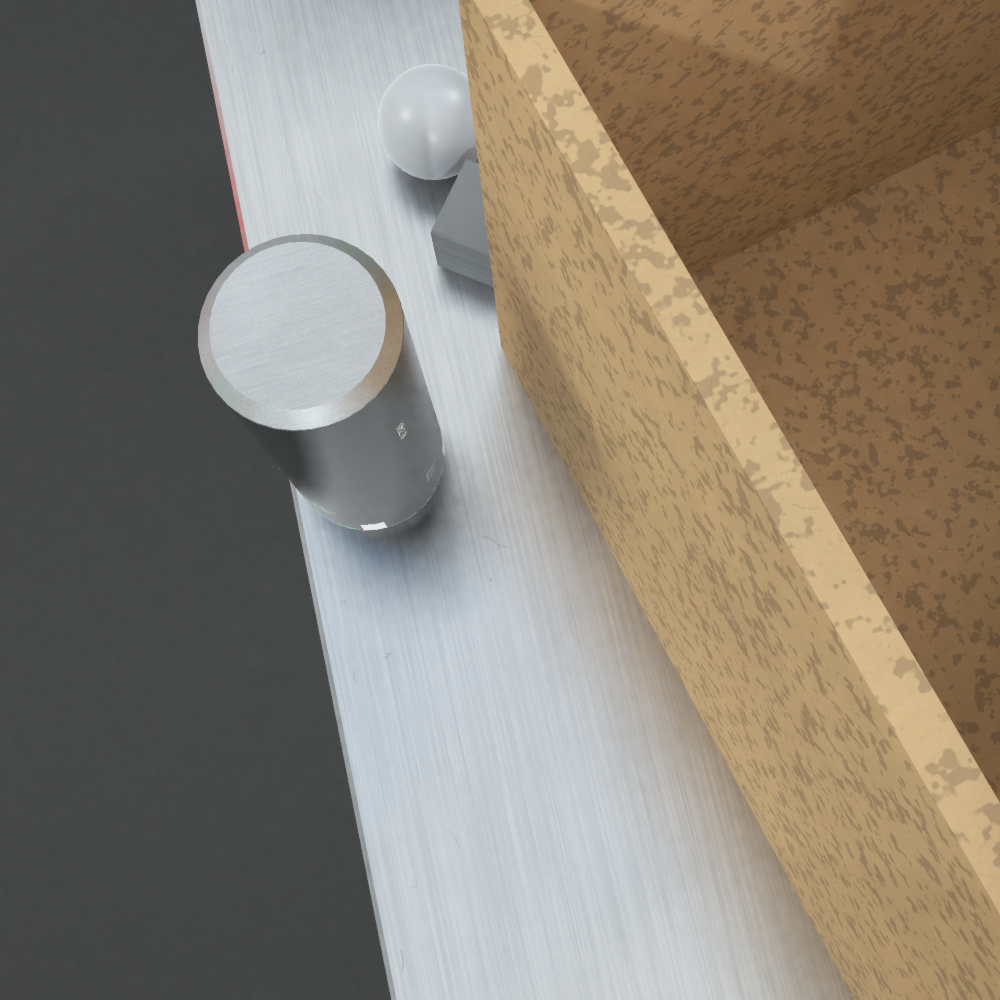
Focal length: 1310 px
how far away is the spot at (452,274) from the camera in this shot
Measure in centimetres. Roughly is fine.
Looks like 48 cm.
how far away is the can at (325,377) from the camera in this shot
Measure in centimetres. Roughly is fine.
Looks like 33 cm.
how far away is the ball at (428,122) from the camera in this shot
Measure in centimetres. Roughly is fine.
Looks like 45 cm.
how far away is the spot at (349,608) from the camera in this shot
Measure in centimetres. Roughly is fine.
Looks like 45 cm.
